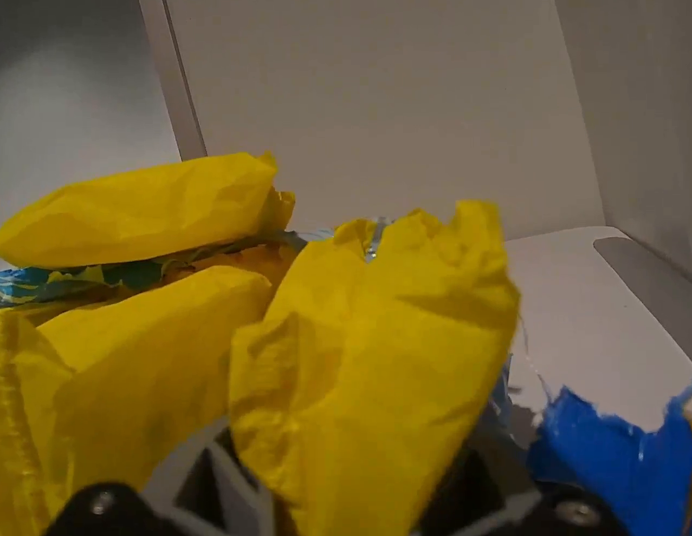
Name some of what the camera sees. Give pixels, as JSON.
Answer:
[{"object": "torn blue bag", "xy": [649, 466]}]

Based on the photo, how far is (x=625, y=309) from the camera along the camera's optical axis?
26.8 cm

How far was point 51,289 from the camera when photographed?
166mm

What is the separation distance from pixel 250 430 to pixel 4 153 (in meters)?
3.15

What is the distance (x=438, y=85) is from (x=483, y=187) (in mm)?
125

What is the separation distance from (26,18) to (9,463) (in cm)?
303.8

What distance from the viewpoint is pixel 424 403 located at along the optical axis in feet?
0.26

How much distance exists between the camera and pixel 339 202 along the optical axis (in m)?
0.63

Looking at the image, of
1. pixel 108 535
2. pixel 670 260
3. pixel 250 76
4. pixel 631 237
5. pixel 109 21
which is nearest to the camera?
pixel 108 535

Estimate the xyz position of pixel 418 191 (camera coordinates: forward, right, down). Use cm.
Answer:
(60.5, 8.5, -8.8)

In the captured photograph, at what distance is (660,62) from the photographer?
28.3 centimetres

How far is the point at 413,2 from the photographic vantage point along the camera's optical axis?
56.4 cm

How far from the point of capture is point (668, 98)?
0.937 ft

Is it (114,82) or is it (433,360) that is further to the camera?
(114,82)

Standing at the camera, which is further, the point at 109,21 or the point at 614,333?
the point at 109,21

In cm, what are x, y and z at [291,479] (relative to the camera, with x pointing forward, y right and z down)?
(8.7, -0.9, 3.6)

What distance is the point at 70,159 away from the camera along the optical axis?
98.68 inches
